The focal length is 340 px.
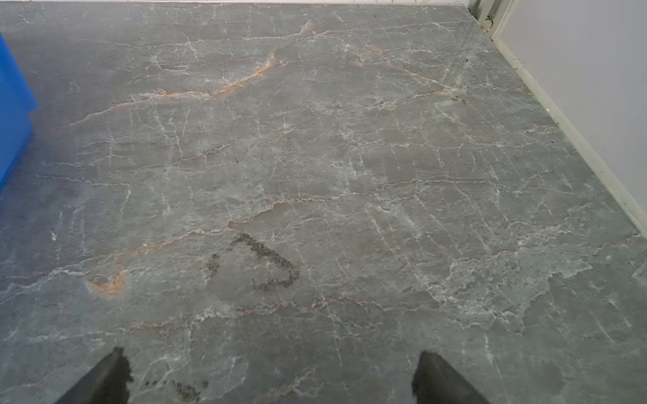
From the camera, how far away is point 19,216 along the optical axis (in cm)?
17.4

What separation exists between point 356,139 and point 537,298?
13.4cm

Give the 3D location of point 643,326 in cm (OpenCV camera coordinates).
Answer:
(15.7, 5.8, 20.1)

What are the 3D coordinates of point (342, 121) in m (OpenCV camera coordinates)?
(0.013, -0.058, 0.260)

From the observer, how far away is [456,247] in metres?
0.211

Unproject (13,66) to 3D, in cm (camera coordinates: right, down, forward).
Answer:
(-19.4, -7.9, 17.9)

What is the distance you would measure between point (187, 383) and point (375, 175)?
0.157 metres

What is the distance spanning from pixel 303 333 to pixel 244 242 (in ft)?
0.184

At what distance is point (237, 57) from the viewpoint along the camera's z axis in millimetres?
290

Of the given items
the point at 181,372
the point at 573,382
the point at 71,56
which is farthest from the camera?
the point at 71,56

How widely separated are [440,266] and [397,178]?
0.060 meters

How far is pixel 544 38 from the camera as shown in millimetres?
325

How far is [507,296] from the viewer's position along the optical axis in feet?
0.650

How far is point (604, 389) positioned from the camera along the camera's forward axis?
0.179 meters

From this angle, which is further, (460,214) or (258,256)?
(460,214)

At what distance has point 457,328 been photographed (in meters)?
0.184

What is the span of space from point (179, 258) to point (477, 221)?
178mm

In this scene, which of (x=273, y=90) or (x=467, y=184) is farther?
(x=273, y=90)

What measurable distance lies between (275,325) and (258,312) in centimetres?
1.0

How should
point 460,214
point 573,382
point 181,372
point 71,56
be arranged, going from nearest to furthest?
1. point 181,372
2. point 573,382
3. point 460,214
4. point 71,56

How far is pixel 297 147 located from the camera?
9.37 inches

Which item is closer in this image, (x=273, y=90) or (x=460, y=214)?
(x=460, y=214)

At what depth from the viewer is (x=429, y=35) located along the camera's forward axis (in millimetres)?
346
